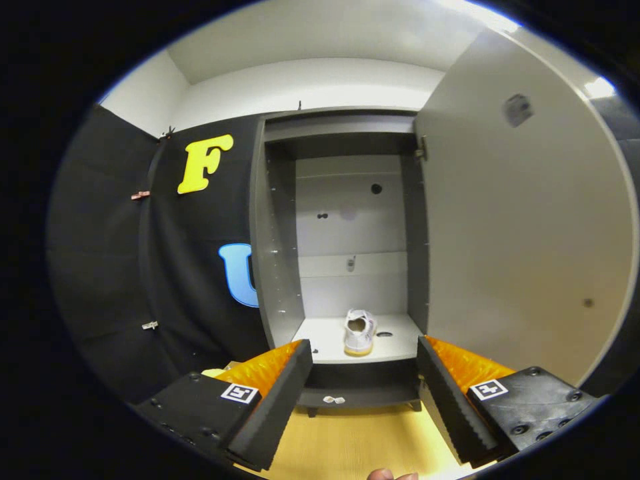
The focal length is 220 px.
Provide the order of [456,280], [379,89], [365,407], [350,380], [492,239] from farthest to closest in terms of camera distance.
1. [379,89]
2. [350,380]
3. [365,407]
4. [456,280]
5. [492,239]

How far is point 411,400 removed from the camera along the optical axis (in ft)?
1.198

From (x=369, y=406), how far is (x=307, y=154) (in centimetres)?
78.9

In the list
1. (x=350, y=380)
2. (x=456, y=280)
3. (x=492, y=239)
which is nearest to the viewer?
(x=492, y=239)

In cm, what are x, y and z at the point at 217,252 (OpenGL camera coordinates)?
(-40.0, -4.8, -77.4)

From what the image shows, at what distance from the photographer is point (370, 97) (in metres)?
0.848

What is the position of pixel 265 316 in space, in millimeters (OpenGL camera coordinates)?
(-114, -167, -396)

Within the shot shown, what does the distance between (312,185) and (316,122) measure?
10.59 inches

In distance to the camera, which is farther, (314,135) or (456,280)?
(314,135)

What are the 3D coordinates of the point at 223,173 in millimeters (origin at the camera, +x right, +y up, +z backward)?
(-406, 309, -795)

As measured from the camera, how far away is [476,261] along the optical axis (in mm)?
235

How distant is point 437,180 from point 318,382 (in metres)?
0.661

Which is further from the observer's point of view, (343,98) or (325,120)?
(343,98)

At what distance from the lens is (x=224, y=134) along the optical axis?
0.805 meters

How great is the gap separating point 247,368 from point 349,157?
66.7 cm

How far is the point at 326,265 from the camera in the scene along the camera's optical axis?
655mm

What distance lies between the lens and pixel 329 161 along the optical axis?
644 mm

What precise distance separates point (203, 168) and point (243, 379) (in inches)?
37.37

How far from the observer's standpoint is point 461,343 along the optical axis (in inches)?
9.99

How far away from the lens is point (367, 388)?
1.492ft

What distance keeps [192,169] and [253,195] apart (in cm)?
64.8

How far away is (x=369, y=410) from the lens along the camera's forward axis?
45.0 centimetres

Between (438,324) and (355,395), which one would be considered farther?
(355,395)
